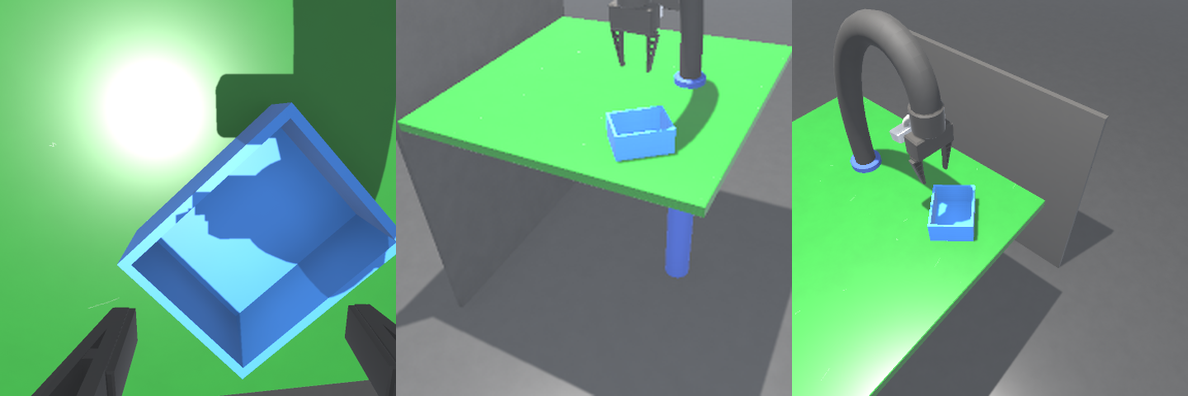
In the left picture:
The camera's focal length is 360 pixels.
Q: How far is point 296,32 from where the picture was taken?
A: 9.8 inches or so.
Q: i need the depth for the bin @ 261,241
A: It's roughly 11.1 inches from the lens.
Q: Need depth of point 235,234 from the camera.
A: It's roughly 11.1 inches from the lens.
